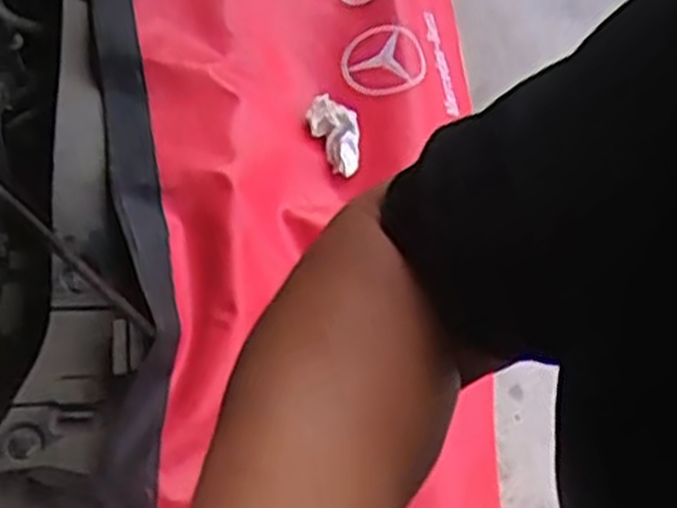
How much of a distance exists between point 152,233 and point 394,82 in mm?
281

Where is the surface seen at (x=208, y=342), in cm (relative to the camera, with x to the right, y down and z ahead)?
(-9.9, 6.8, 72.9)

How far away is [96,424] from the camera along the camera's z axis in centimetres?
69.7

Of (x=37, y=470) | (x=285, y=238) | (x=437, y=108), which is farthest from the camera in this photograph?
(x=437, y=108)

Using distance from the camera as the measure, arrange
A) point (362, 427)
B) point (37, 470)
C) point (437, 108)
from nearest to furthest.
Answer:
point (362, 427), point (37, 470), point (437, 108)

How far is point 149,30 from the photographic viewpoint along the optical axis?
78.3 cm

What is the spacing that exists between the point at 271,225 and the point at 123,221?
0.129 meters

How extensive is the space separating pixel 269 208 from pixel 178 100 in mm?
180

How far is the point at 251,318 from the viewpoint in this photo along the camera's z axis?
0.767 m

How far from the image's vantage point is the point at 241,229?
2.712ft

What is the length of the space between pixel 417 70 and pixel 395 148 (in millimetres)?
81

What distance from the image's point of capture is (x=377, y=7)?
972mm

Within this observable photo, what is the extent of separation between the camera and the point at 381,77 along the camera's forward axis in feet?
2.984

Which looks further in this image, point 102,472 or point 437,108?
point 437,108

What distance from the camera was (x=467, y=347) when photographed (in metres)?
0.378

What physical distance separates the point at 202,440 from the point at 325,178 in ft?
0.922

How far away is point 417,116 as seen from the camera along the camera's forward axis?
3.095ft

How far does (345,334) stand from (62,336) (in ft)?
1.464

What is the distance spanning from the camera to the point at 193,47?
2.873ft

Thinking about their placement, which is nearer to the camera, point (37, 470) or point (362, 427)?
point (362, 427)

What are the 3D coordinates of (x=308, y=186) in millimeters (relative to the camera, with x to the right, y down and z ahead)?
(-27, -59, 849)

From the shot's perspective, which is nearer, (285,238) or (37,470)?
(37,470)

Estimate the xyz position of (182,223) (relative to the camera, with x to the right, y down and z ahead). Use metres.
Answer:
(-0.132, -0.025, 0.810)
